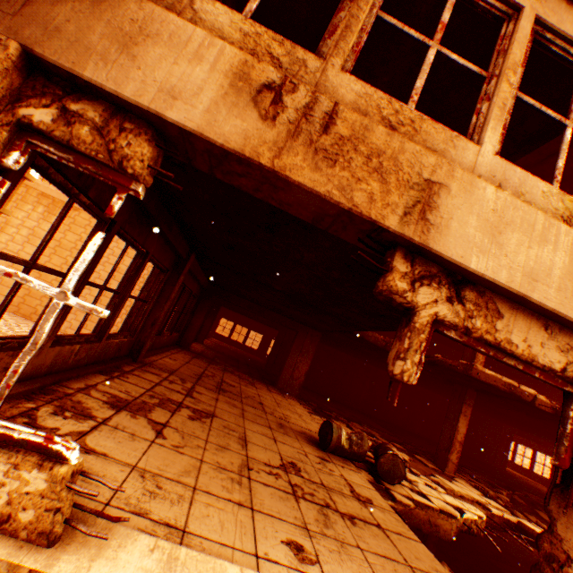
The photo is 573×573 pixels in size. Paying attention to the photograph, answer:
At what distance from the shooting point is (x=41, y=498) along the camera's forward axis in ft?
4.75

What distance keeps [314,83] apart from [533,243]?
195cm

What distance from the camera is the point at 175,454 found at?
297cm

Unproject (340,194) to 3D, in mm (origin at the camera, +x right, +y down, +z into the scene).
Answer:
(349, -591, 1844)

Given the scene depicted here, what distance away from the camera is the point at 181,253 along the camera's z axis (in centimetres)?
596

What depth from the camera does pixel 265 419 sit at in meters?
5.81

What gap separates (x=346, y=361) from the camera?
55.7ft

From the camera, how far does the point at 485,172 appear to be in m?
2.23

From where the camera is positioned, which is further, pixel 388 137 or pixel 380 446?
pixel 380 446

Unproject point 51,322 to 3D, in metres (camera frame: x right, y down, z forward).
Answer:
(-1.34, 0.21, 1.63)

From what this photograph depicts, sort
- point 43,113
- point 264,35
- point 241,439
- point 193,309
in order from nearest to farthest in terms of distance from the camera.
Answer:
1. point 43,113
2. point 264,35
3. point 241,439
4. point 193,309

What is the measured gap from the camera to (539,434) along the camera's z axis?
1556 centimetres

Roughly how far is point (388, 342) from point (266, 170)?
8083 millimetres

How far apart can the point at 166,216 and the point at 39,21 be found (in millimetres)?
2766

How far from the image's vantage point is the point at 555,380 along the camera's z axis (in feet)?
7.05

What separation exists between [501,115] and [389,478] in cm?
595

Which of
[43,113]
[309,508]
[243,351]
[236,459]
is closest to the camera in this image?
[43,113]

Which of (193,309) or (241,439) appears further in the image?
(193,309)

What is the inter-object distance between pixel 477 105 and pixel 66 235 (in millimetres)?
53752

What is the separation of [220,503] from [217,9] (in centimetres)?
386

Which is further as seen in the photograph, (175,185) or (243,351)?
(243,351)

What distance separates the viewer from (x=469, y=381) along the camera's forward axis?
8.70 metres

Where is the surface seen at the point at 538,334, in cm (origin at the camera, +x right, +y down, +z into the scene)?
(186, 35, 212)
